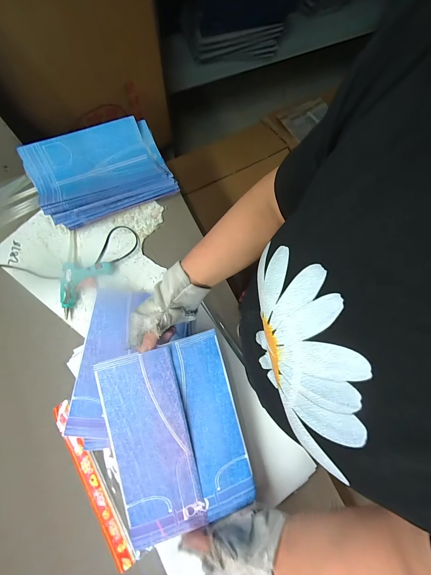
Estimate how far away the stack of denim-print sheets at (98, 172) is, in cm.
61.6
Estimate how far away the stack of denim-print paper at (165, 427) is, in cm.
39.7
